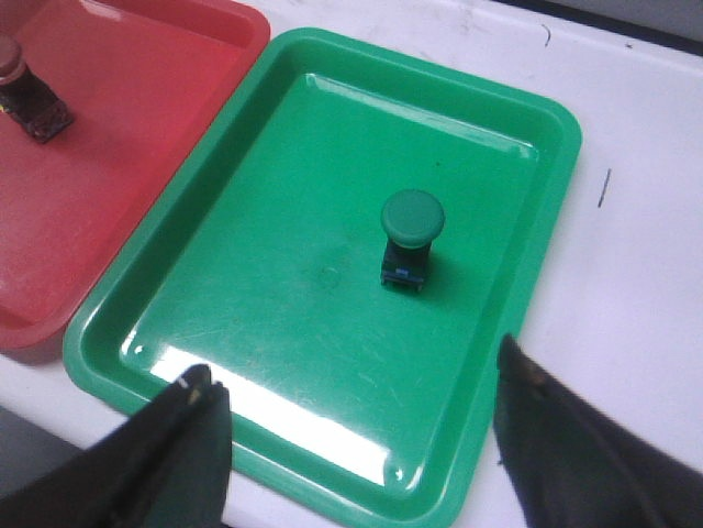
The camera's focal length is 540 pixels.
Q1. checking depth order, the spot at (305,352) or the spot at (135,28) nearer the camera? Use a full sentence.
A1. The nearer to the camera, of the spot at (305,352) and the spot at (135,28), is the spot at (305,352).

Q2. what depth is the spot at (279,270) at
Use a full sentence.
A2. From where the picture was taken, the spot at (279,270) is about 38.9 centimetres away.

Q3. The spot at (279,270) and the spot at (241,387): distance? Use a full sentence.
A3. The spot at (279,270) and the spot at (241,387) sit about 8.6 centimetres from each other.

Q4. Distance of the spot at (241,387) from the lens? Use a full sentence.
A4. In camera coordinates, the spot at (241,387) has a depth of 35.1 centimetres.

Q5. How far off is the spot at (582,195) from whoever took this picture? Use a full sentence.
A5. Seen from the camera, the spot at (582,195) lies at a depth of 41.3 centimetres.

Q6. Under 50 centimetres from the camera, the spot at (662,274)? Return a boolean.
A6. true

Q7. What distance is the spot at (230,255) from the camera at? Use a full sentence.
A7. The range from the camera to the spot at (230,255) is 39.5 centimetres.

